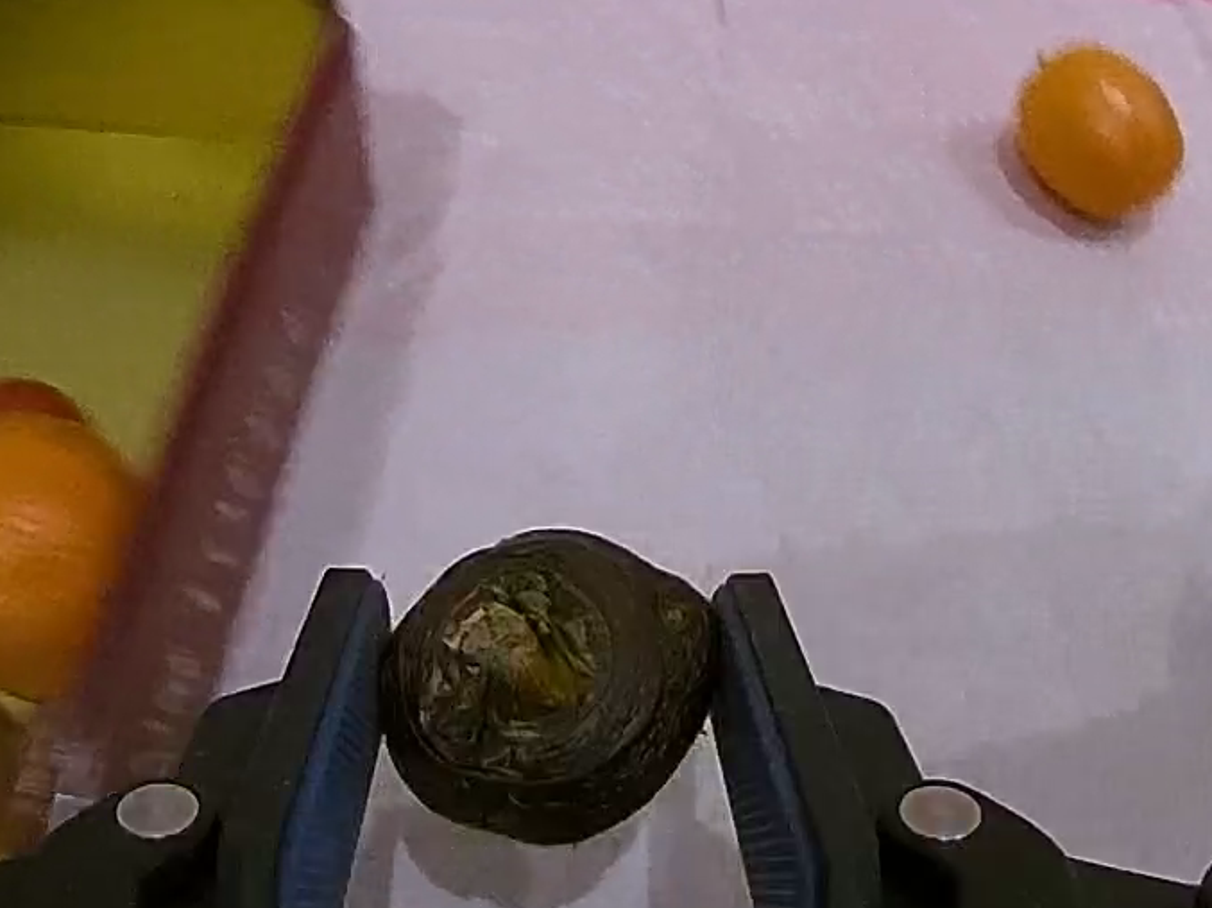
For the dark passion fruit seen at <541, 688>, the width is 1.2 in.
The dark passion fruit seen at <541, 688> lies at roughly 4.1 in from the camera.
